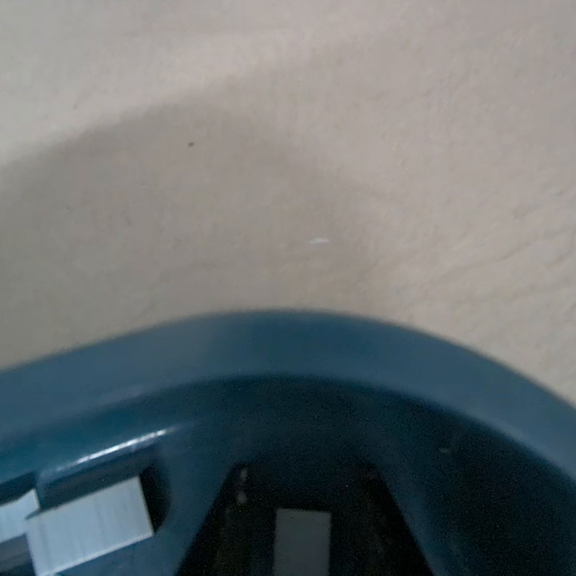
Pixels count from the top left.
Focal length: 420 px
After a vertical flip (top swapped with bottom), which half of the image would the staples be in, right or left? left
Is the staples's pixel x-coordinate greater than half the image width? no
